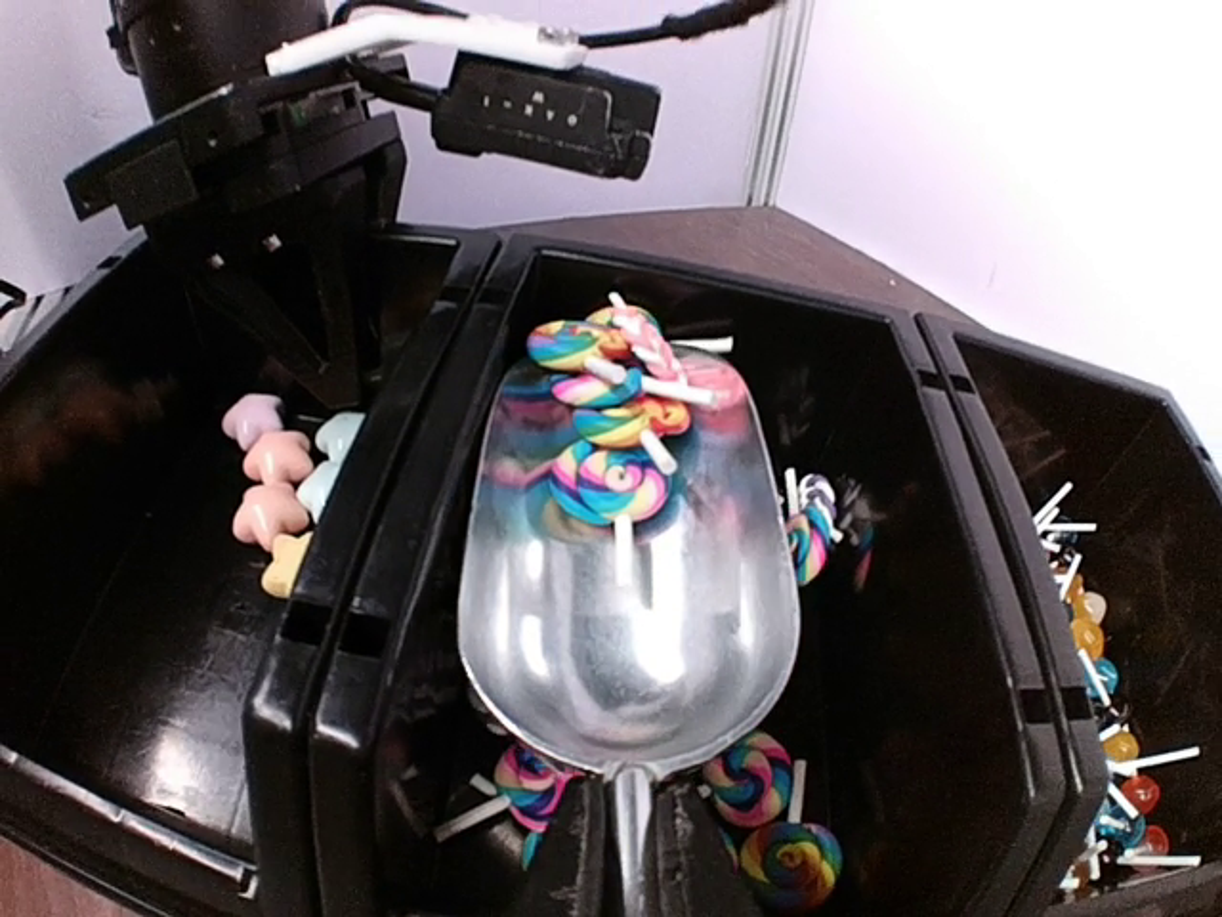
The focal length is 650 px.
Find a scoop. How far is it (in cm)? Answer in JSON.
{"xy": [625, 660], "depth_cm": 11.0}
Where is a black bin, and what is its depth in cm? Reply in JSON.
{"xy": [923, 715], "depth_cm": 11.9}
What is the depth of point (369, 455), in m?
0.111
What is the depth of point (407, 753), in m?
0.096
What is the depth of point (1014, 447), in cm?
19.7
